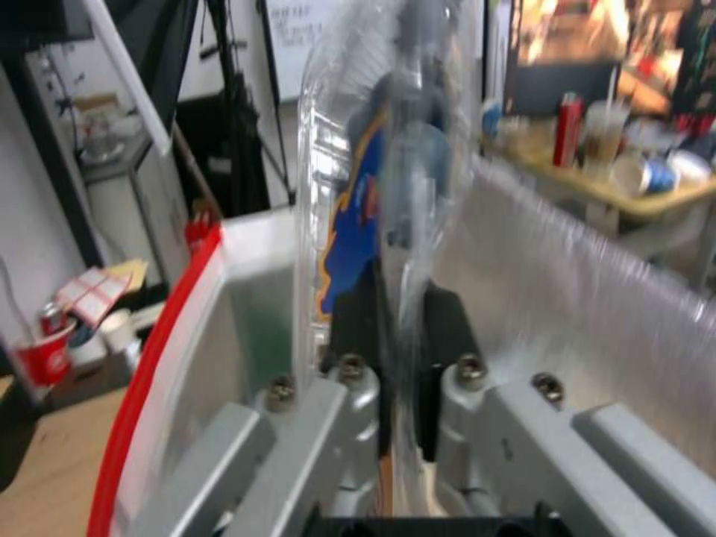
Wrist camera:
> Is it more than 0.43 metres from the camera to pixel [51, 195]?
Yes
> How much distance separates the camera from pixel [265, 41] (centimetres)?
207.5 centimetres
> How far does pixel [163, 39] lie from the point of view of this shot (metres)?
0.943 metres
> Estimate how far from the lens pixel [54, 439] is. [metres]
0.547 metres
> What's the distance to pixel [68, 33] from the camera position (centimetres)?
96.3 centimetres
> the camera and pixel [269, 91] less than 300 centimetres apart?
Yes
